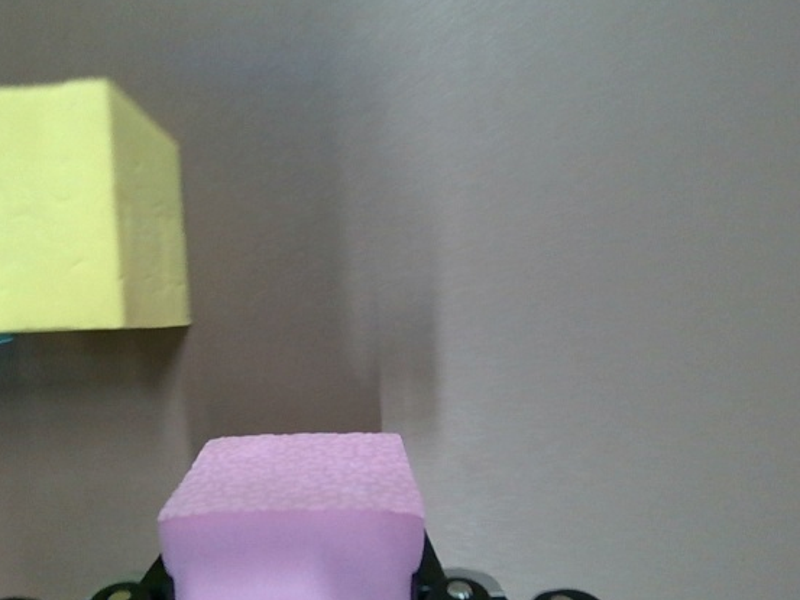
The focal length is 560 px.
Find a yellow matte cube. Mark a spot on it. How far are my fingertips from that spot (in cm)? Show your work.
Where the fingertips would meet: at (303, 535), depth ≈ 16.4 cm
Yellow matte cube: at (36, 200), depth ≈ 14.0 cm
Forward = object depth − fingertip depth = 14.0 − 16.4 = -2.4 cm
Right of the fingertips ≈ -6.6 cm
Down from the fingertips ≈ -9.3 cm
Straight-line distance = √(forward² + right² + down²) = √((-2.4)² + (-6.6)² + (-9.3)²) = 11.7 cm
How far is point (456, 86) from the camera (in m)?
0.195
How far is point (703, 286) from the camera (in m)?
0.196
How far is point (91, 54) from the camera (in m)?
0.198
